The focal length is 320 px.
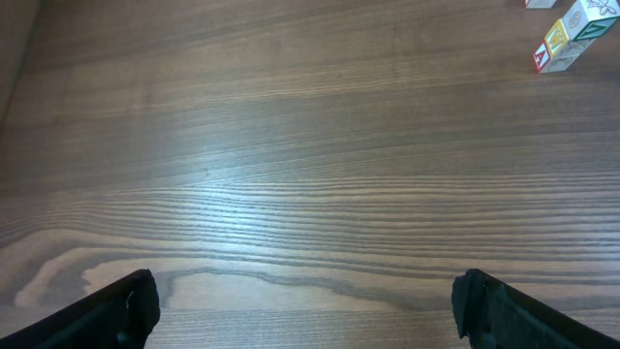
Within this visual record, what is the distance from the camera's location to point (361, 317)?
337 millimetres

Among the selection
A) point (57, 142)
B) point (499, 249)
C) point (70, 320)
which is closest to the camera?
point (70, 320)

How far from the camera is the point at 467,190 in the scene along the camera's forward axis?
0.36 metres

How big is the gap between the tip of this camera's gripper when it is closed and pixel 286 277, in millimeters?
283

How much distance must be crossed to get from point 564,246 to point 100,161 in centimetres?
59.8

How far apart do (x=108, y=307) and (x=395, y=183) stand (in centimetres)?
33.6

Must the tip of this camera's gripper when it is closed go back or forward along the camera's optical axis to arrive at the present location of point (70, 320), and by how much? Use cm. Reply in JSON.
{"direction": "back", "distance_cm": 3.1}

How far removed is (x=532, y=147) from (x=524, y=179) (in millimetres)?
41

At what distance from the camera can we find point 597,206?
1.081 feet

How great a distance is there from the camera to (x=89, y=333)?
68mm

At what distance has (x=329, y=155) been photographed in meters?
0.40

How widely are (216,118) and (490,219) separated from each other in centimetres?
37.1

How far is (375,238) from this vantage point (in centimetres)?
35.9

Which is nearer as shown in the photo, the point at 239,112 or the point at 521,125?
the point at 521,125

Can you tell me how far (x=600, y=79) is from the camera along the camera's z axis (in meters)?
0.37

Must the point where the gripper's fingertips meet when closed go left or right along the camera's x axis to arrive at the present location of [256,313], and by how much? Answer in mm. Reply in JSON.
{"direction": "left", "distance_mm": 62}

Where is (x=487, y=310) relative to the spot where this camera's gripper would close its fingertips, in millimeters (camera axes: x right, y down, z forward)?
(47, 2, -13)

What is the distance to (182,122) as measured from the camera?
1.492ft

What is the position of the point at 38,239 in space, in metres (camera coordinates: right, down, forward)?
(-0.384, 0.091, 0.437)

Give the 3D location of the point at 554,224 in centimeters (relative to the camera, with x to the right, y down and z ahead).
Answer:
(25.9, 5.2, 33.2)

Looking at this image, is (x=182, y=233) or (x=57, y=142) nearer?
(x=182, y=233)

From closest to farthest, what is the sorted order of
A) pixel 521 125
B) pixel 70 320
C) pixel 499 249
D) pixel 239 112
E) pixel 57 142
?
pixel 70 320, pixel 499 249, pixel 521 125, pixel 239 112, pixel 57 142

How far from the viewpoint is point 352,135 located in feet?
1.32

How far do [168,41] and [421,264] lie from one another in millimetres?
503

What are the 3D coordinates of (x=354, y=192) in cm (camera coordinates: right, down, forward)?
(5.2, 2.1, 38.0)

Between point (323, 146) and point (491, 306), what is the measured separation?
334 millimetres

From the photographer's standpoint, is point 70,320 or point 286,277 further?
point 286,277
